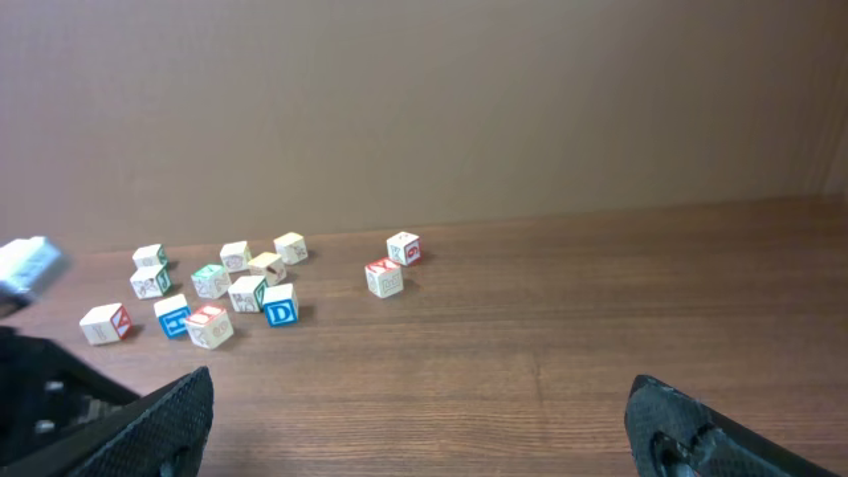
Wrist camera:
### How far should I advance the hand so its fingertips are level with the blue-marked cube @ <281, 298>? [centimetres] Number only.
29.8

### What distance along the pointing axis separates the jaws from the pale block @ <207, 323>? [centimetres] Number only.
26.8

